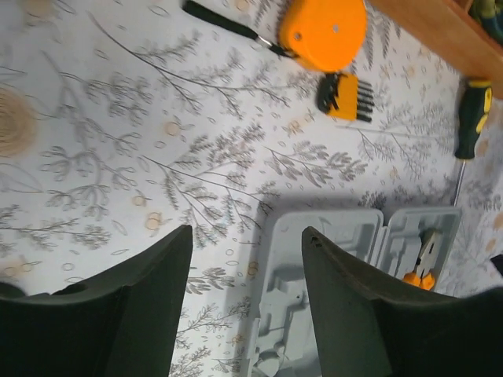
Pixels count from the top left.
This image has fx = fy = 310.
If only the left half of the picture were blacked out, would the thin metal shaft at (464, 165) be mostly blacked out too? -> no
Suppose someone pokes the thin metal shaft at (464, 165) so it slides right in the picture; does it go toward the centre or away from the centre of the frame? -> away from the centre
